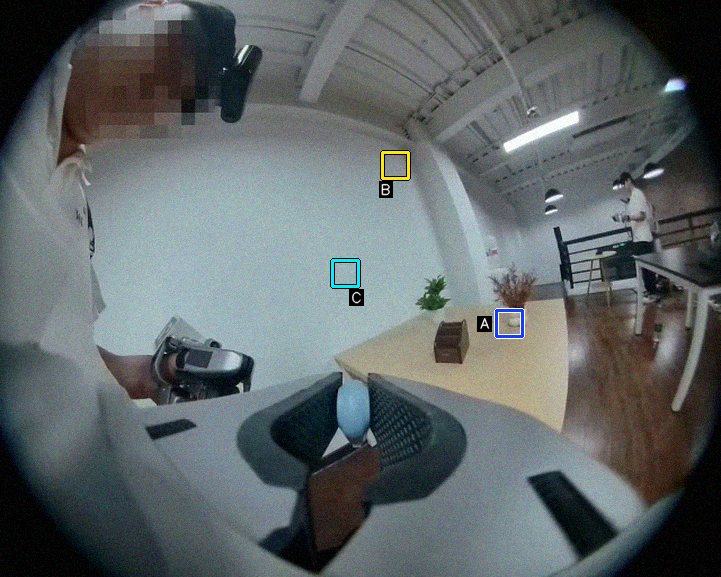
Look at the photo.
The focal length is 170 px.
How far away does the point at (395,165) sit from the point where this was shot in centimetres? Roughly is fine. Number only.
143
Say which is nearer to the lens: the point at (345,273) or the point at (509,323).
point at (509,323)
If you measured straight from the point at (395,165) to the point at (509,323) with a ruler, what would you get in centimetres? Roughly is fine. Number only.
162
